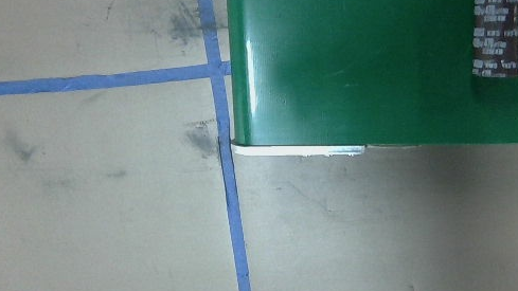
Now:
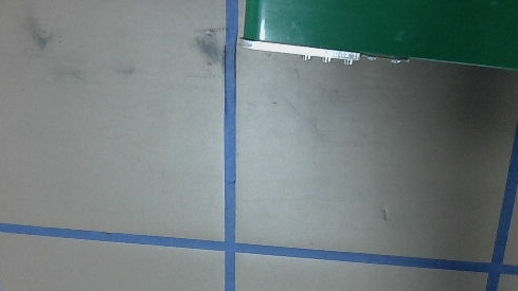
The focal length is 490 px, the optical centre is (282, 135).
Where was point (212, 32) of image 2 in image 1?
[202, 124]
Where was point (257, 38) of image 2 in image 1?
[250, 143]
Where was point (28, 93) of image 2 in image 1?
[18, 209]
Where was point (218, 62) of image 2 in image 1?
[213, 154]
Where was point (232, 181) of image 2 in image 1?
[245, 273]
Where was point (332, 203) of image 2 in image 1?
[354, 284]
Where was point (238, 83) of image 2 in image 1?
[237, 173]
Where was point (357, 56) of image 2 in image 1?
[361, 150]
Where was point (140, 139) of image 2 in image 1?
[141, 241]
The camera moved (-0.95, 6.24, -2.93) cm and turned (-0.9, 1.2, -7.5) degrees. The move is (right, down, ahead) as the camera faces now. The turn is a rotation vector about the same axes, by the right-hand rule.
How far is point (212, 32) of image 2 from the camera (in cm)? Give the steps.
Same point in image 1: (202, 124)
Lens distortion: small
Without the rotation = (202, 124) rotated by (0.9, -1.2, 7.5) degrees = (194, 105)
Disparity in y = 105 - 32 = 73 px
Pixels from centre = 105 - 135 = -30 px
Depth = (focal length · move down - pixels from centre · move ahead) / disparity = (490 · 6.24 - (-30) · (-2.93)) / 73 = (3057.6 - 87.9) / 73 = 2969.7 / 73 = 40.7 cm
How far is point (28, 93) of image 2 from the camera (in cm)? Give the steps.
Same point in image 1: (18, 209)
Lens distortion: small
Without the rotation = (18, 209) rotated by (0.9, -1.2, 7.5) degrees = (-2, 166)
Disparity in y = 166 - 93 = 73 px
Pixels from centre = 166 - 135 = 31 px
Depth = (focal length · move down - pixels from centre · move ahead) / disparity = (490 · 6.24 - 31 · (-2.93)) / 73 = (3057.6 - (-90.83)) / 73 = 3148.43 / 73 = 43.1 cm
